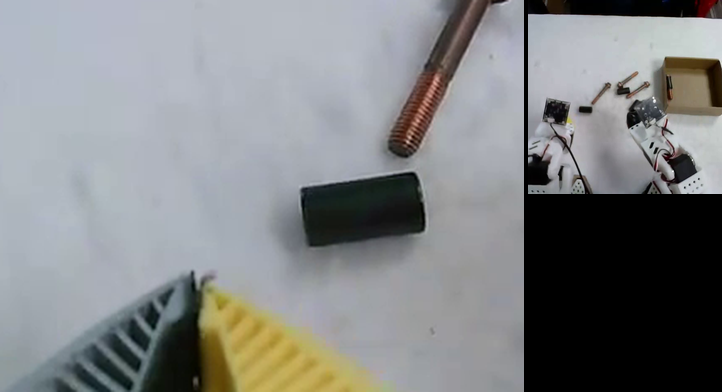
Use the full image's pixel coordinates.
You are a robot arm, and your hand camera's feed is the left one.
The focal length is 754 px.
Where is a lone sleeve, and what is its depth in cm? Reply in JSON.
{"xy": [363, 208], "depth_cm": 21.0}
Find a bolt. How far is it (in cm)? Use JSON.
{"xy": [451, 54], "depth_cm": 23.3}
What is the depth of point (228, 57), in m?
0.26
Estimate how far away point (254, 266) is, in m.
0.22
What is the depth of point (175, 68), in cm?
25.8
